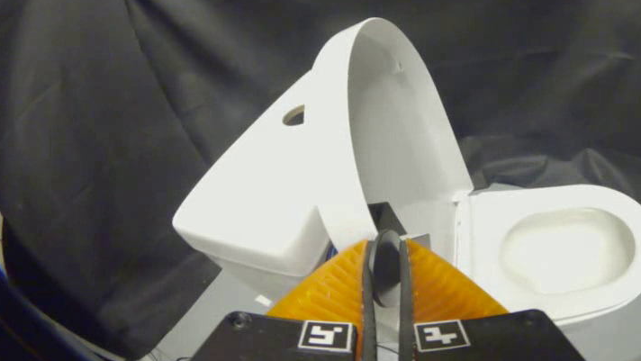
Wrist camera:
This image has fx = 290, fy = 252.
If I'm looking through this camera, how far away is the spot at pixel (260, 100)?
The spot at pixel (260, 100) sits about 859 millimeters away.
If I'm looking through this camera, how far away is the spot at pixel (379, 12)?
The spot at pixel (379, 12) sits about 598 millimeters away.
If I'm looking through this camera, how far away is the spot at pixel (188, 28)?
The spot at pixel (188, 28) sits about 707 millimeters away.
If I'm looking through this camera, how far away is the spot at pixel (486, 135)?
The spot at pixel (486, 135) sits about 801 millimeters away.
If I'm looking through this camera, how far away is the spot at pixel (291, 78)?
The spot at pixel (291, 78) sits about 787 millimeters away.
